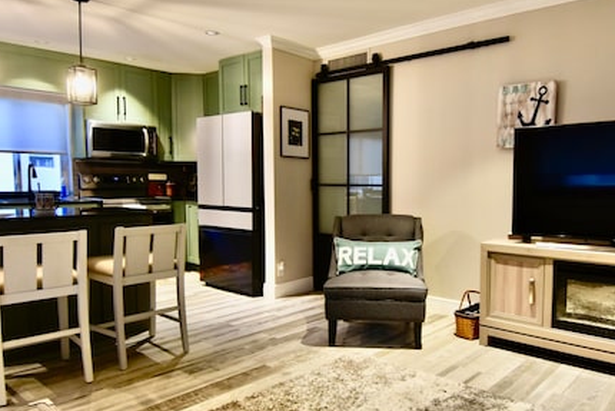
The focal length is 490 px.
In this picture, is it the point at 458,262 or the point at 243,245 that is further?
the point at 243,245

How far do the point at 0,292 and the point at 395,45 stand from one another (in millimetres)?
3555

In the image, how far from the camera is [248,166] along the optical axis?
498 cm

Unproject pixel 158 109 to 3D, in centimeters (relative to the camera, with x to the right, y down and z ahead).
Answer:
(-185, -120, 652)

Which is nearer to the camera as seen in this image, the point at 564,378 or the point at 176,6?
the point at 564,378

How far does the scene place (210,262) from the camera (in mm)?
5455

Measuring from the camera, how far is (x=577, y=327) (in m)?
2.91

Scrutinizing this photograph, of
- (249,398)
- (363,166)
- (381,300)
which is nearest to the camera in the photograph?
(249,398)

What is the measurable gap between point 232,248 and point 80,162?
89.2 inches

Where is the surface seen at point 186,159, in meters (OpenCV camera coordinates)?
(-1.53, -0.58, 6.60)

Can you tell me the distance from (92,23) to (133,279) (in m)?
2.63

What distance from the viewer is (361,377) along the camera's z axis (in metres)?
2.83

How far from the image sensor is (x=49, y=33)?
16.5ft

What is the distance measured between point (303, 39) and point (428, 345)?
10.2ft

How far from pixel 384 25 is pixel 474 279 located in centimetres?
235

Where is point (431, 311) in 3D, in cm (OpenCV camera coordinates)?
(110, 94, 422)

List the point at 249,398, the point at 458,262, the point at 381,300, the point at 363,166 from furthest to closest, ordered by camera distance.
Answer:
the point at 363,166 > the point at 458,262 > the point at 381,300 > the point at 249,398

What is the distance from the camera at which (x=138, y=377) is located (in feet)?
9.83

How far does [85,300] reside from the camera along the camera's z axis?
293cm

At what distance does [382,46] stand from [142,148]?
10.6ft

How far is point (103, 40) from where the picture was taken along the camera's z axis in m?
5.18

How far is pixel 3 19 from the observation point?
15.1 feet

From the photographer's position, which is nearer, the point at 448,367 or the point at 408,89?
the point at 448,367
